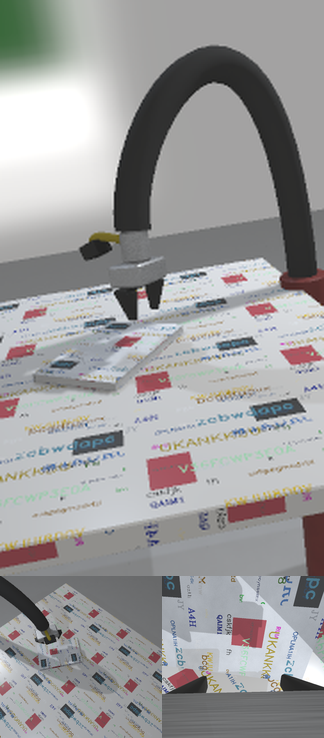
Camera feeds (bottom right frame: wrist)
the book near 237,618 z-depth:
14 centimeters
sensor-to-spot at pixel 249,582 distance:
12 centimeters
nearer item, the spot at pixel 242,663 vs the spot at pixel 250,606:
the spot at pixel 250,606
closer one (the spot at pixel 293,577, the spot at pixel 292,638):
the spot at pixel 293,577
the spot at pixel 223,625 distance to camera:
14 centimeters
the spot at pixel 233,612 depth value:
13 centimeters
